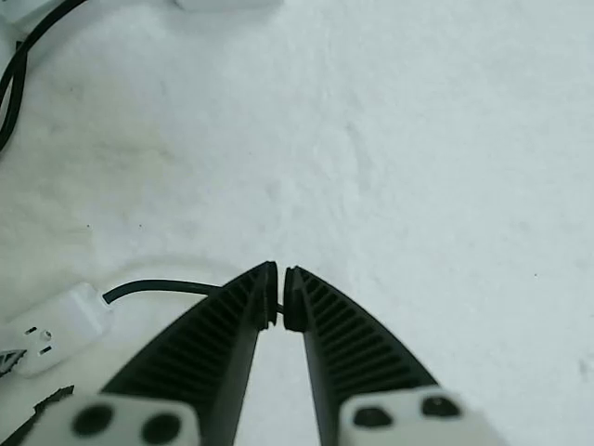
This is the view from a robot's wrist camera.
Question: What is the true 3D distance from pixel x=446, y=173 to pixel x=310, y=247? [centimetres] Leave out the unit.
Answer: 7.7

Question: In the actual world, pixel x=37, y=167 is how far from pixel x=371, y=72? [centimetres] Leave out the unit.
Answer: 16.7

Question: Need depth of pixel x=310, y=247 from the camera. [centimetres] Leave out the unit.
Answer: 21.6

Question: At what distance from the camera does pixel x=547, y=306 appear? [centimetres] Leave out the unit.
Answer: 22.3

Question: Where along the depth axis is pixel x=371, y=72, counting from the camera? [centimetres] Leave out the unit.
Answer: 19.7

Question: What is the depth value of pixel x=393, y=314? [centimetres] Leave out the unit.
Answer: 22.4

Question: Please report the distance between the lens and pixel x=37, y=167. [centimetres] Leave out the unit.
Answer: 20.6

